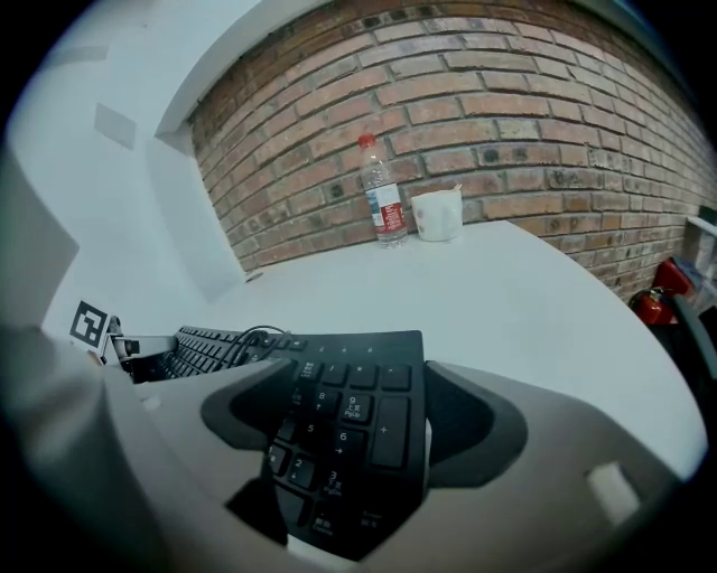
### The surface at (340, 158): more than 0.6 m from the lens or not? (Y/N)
N

